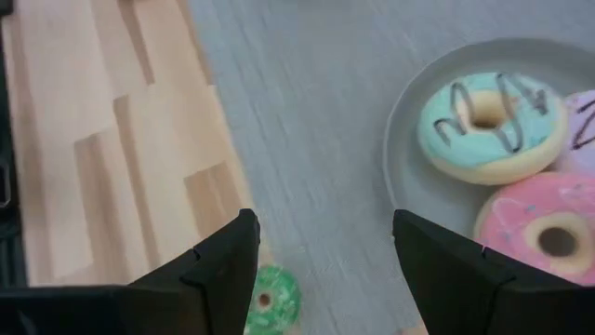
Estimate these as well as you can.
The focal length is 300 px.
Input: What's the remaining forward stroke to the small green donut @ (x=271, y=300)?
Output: The approach depth from the fingertips to the small green donut @ (x=271, y=300) is about 5.6cm.
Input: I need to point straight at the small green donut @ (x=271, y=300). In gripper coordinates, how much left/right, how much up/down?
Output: The in-plane displacement from the gripper axis to the small green donut @ (x=271, y=300) amounts to 2.8cm to the left and 9.1cm down.
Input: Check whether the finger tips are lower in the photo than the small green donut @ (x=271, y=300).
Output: No.
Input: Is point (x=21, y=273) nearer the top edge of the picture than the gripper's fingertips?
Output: No.
